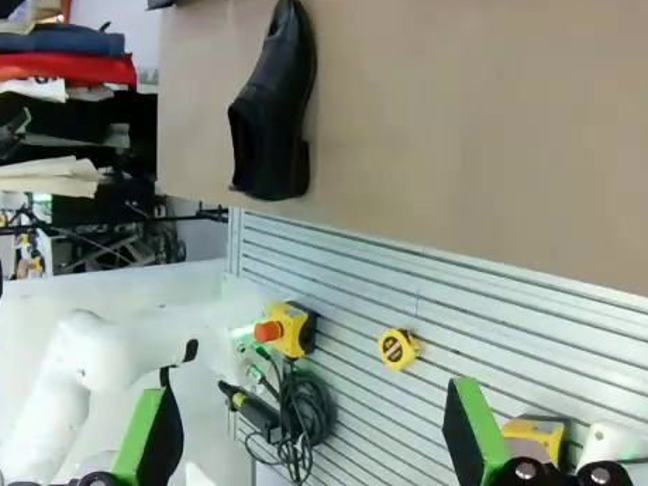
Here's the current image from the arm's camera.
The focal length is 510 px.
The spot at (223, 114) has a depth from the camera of 82.6 centimeters.
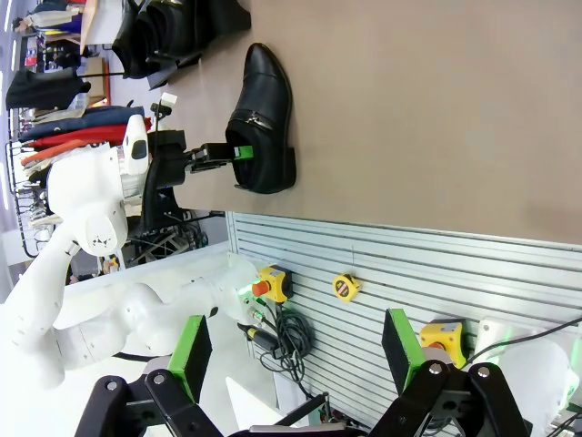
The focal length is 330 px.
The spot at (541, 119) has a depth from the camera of 26.9 centimeters.
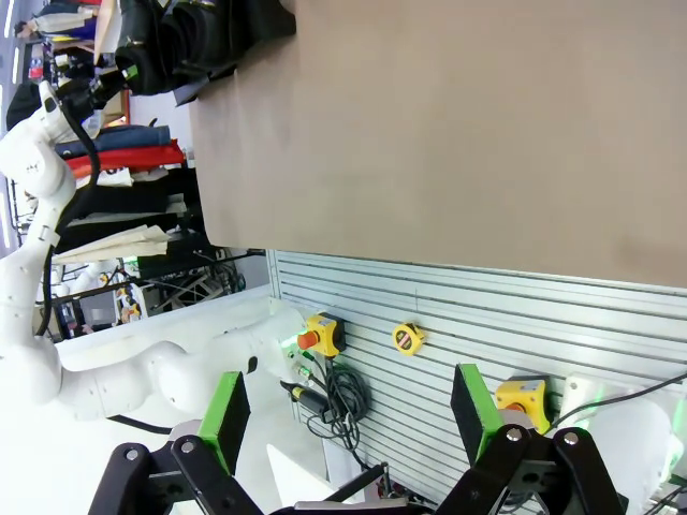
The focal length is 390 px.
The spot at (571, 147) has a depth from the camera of 32.3 centimeters.
